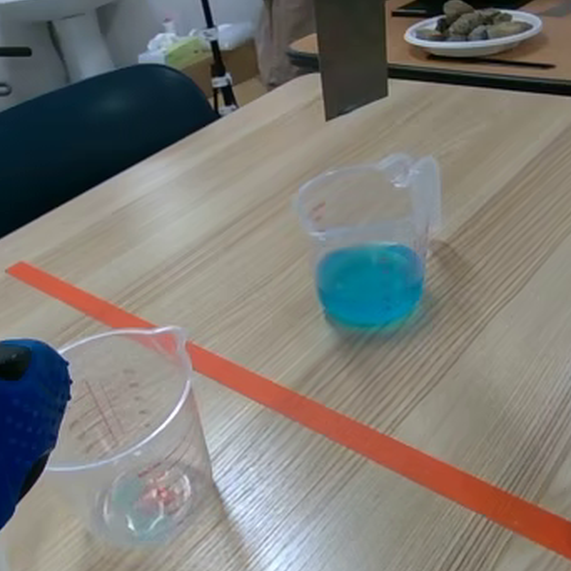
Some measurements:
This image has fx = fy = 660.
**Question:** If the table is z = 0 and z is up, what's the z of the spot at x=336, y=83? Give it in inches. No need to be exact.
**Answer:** 7 inches

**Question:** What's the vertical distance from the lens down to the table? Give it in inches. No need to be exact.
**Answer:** 11 inches

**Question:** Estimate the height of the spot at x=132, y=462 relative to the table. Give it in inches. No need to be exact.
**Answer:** 3 inches

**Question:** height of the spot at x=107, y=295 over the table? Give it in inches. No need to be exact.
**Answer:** 0 inches

